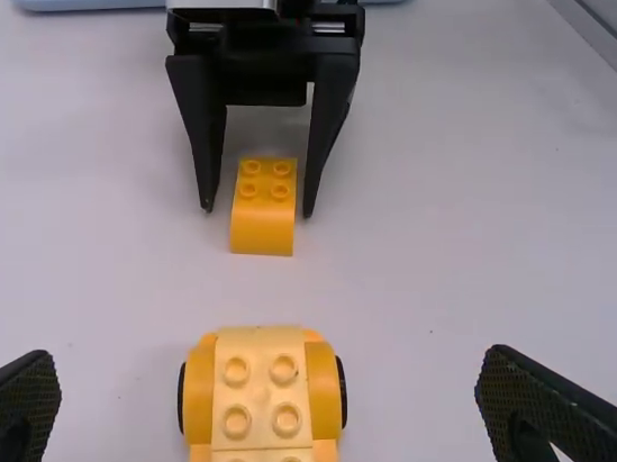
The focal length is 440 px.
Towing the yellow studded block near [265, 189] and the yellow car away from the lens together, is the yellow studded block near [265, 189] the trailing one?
no

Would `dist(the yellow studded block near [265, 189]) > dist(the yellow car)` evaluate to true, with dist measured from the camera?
yes

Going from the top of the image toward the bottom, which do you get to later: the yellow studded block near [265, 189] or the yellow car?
the yellow car

